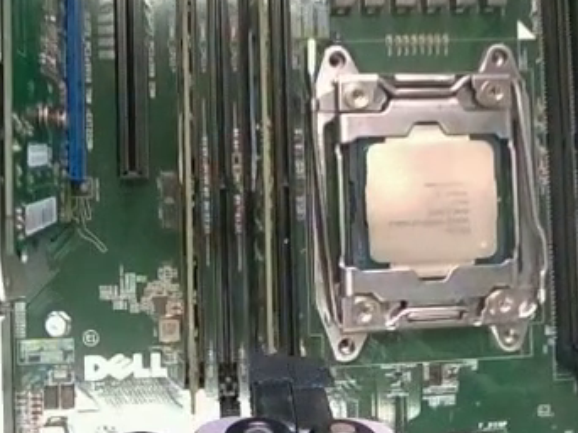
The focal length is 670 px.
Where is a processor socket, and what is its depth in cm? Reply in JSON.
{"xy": [421, 195], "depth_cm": 21.6}
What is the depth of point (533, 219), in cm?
22.1
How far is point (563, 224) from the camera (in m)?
0.224
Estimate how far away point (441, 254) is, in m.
0.216
